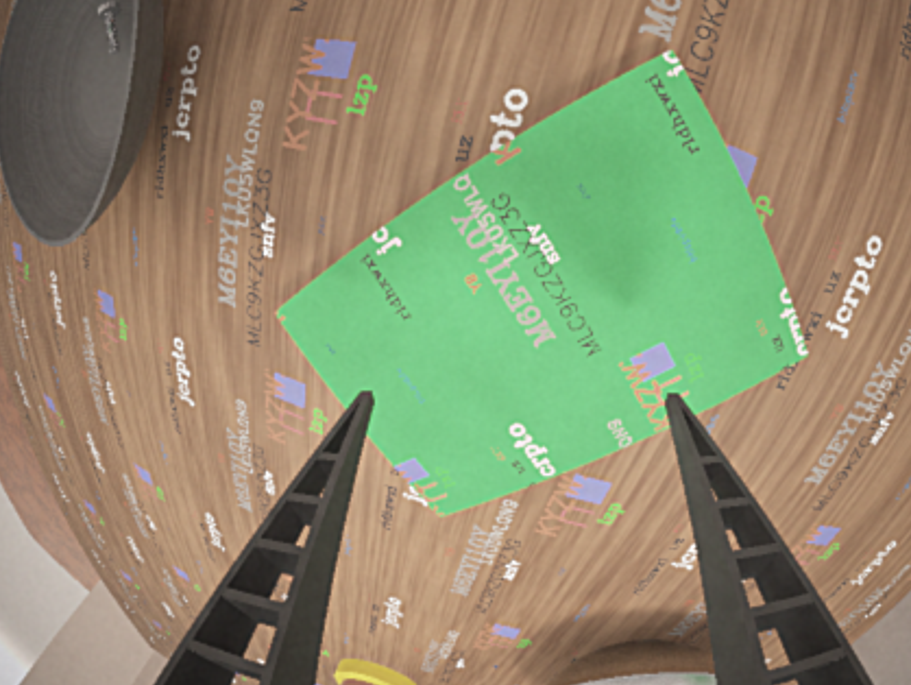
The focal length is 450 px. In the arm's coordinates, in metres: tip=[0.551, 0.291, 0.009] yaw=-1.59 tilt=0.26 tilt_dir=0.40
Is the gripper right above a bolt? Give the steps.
Bolt: pixel (110, 16)
Spot straight below the gripper: (532, 340)
Gap right in the picture ≈ -0.234 m
Gap up in the picture ≈ 0.182 m
Picture right, in the arm's axes = (cos(yaw), sin(yaw)) = (cos(-1.59), sin(-1.59)) = (-0.019, -1.000)
Picture up, in the arm's axes = (-sin(yaw), cos(yaw)) = (1.000, -0.019)
Move = gap right * picture right + gap up * picture up = -0.234 * (-0.019, -1.000) + 0.182 * (1.000, -0.019) = (0.186, 0.231) m
New position = tip + move = (0.551, 0.291) + (0.186, 0.231) = (0.737, 0.522) m
Length of the move = sqrt(0.186^2 + 0.231^2) = 0.297 m
Lined up (within 0.02 m)? 0.297 >= 0.02, so no
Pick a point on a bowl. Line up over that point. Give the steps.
Bowl: pixel (83, 81)
Spot straight below the gripper: (532, 340)
Gap right in the picture ≈ -0.279 m
Gap up in the picture ≈ 0.154 m
Picture right, in the arm's axes = (cos(yaw), sin(yaw)) = (cos(-1.59), sin(-1.59)) = (-0.019, -1.000)
Picture up, in the arm's axes = (-sin(yaw), cos(yaw)) = (1.000, -0.019)
Move = gap right * picture right + gap up * picture up = -0.279 * (-0.019, -1.000) + 0.154 * (1.000, -0.019) = (0.159, 0.276) m
New position = tip + move = (0.551, 0.291) + (0.159, 0.276) = (0.710, 0.567) m
Length of the move = sqrt(0.159^2 + 0.276^2) = 0.319 m
Lined up before the move (within 0.02 m)? 0.319 >= 0.02, so no
